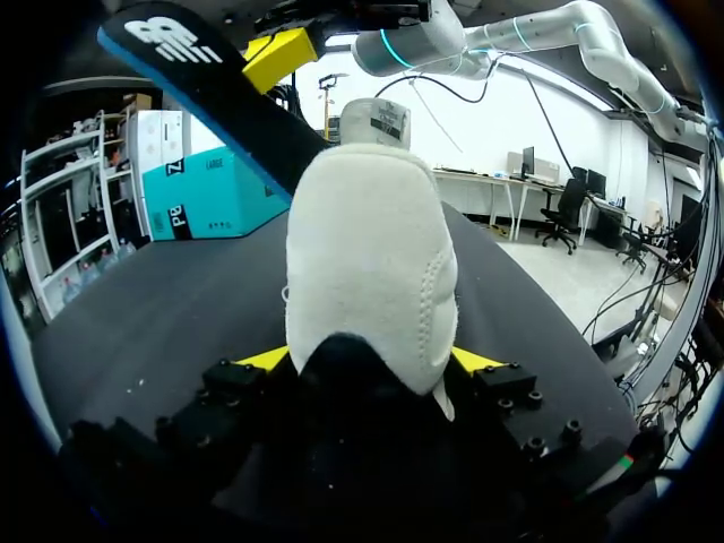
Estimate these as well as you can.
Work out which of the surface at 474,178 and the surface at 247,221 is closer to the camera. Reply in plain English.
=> The surface at 247,221 sits closer.
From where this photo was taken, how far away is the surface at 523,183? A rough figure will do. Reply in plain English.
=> Around 2301 mm.
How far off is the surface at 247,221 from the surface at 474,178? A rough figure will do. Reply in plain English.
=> Looks like 2616 mm.
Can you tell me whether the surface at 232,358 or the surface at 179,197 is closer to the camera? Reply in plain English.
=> The surface at 232,358.
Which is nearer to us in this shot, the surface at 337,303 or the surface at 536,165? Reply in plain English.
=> The surface at 337,303.
